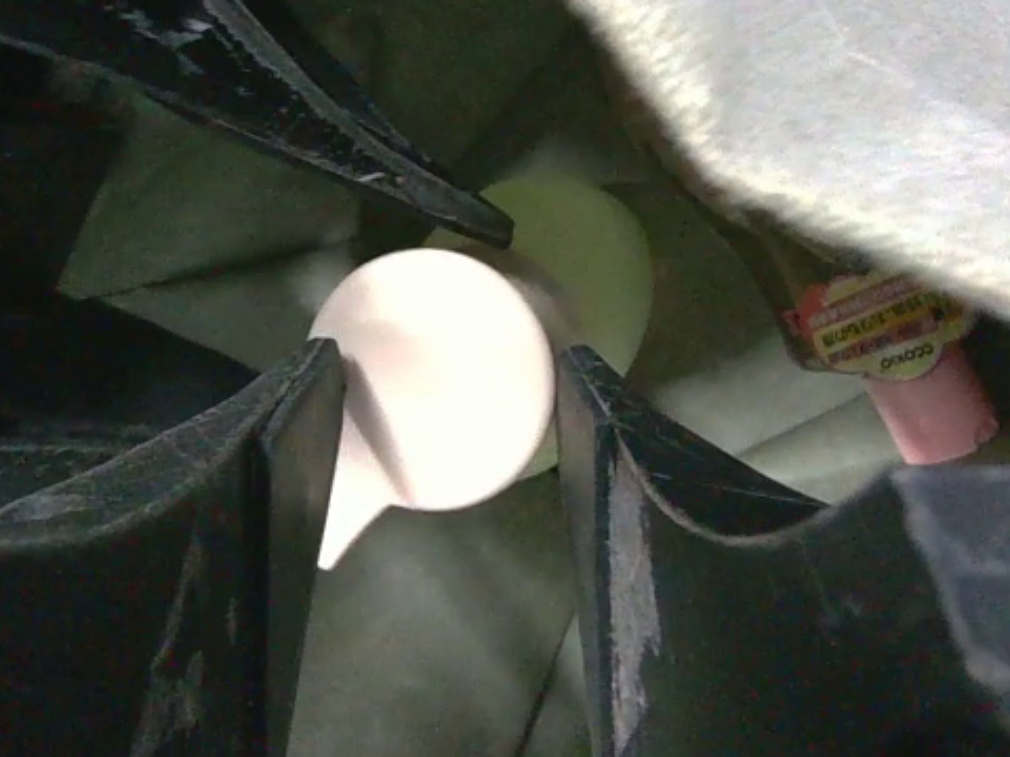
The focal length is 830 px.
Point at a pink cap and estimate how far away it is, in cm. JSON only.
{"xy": [939, 415], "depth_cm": 24.7}
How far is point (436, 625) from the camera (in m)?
0.25
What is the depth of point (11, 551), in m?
0.05
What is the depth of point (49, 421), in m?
0.13
